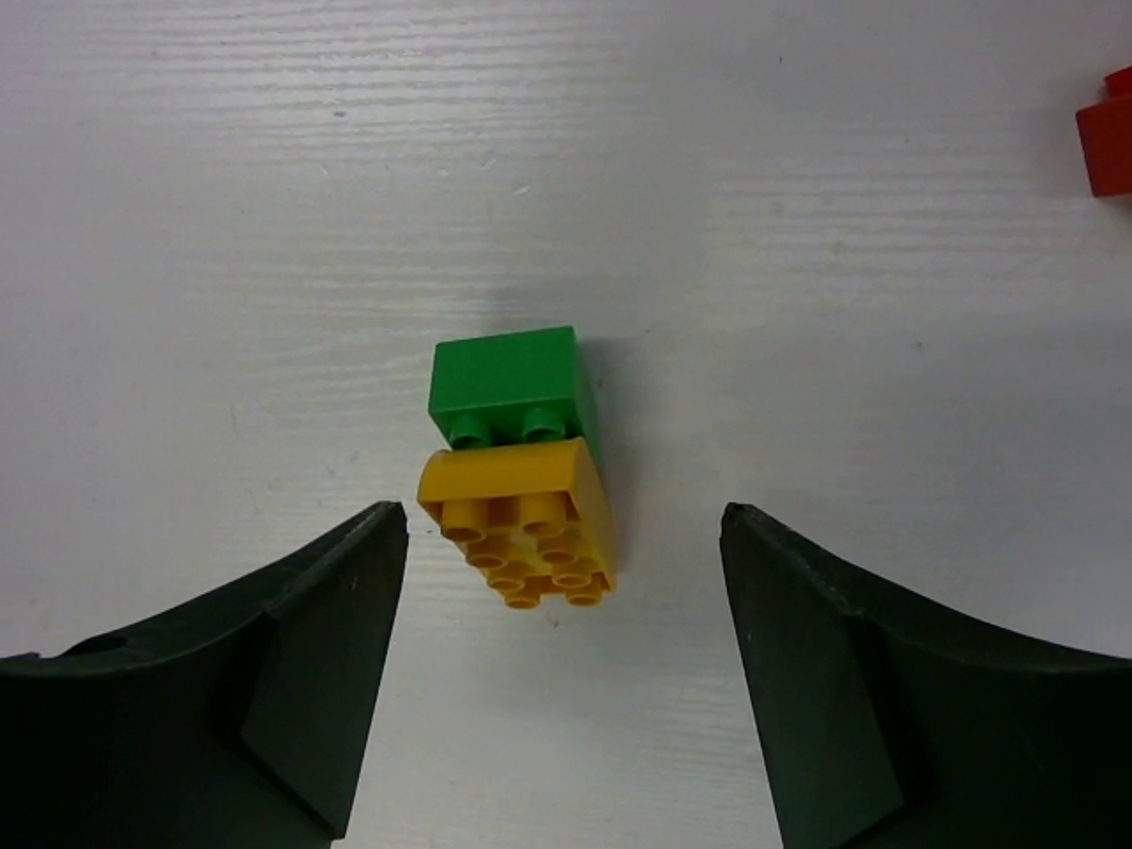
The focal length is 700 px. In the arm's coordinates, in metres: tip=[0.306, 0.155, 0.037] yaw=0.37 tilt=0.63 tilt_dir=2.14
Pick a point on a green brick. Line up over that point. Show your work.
Green brick: at (513, 388)
Going straight down, the gripper lands at: (560, 519)
Offset right in the picture ≈ -0.011 m
Offset up in the picture ≈ 0.028 m
Picture right, in the arm's axes = (cos(yaw), sin(yaw)) = (cos(0.37), sin(0.37)) = (0.932, 0.362)
Picture up, in the arm's axes = (-sin(yaw), cos(yaw)) = (-0.362, 0.932)
Move = offset right × picture right + offset up × picture up = -0.011 × (0.932, 0.362) + 0.028 × (-0.362, 0.932) = (-0.020, 0.022) m
Target = tip + move = (0.306, 0.155) + (-0.020, 0.022) = (0.286, 0.177) m
Length of the move = √((-0.020)² + 0.022²) = 0.030 m
Lined up already (within 0.02 m)? 0.030 ≥ 0.02, so no
